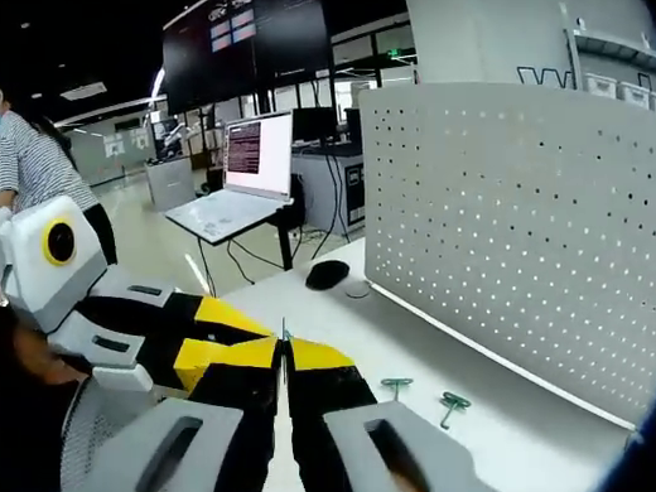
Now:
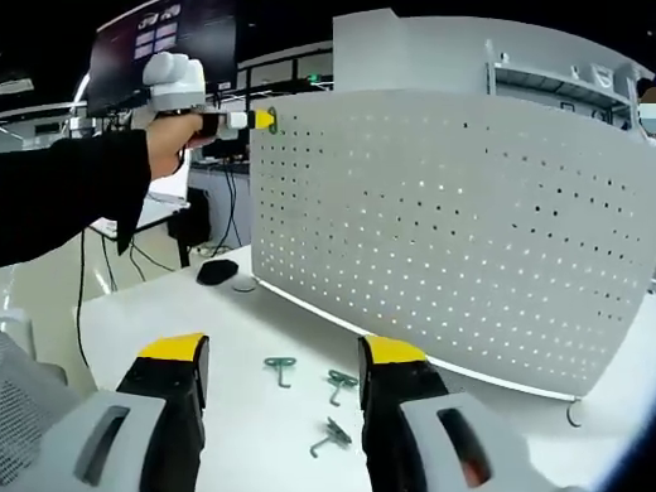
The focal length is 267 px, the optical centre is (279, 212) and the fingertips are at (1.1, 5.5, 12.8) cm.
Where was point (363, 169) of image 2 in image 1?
[466, 169]
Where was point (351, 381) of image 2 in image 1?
[463, 404]
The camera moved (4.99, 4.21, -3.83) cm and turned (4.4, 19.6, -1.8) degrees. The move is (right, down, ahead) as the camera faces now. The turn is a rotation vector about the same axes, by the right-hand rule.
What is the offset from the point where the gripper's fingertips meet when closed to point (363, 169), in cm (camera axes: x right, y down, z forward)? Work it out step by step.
Same point in image 1: (466, 169)
Lens distortion: too large to triangulate
Depth ~ 34.6 cm
Right of the camera ~ 11.4 cm
Down from the camera ~ -5.8 cm
From the fingertips = (right, down, depth) - fingertips = (11.4, -5.8, 34.6) - (1.1, 5.5, 12.8) = (10.3, -11.3, 21.8) cm
Would the fingertips close on that exact spot? no
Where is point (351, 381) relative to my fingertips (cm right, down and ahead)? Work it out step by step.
Same point in image 1: (463, 404)
Lens distortion: too large to triangulate
Depth ~ 28.8 cm
Right of the camera ~ 9.3 cm
Down from the camera ~ 22.0 cm
From the fingertips = (right, down, depth) - fingertips = (9.3, 22.0, 28.8) - (1.1, 5.5, 12.8) = (8.2, 16.5, 16.0) cm
Would the fingertips close on that exact spot? no
